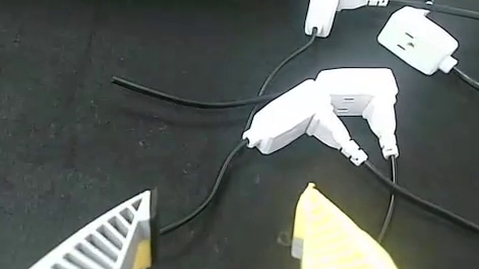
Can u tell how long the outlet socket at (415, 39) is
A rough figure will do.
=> 6 cm.
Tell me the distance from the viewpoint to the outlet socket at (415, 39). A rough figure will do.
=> 34 cm.
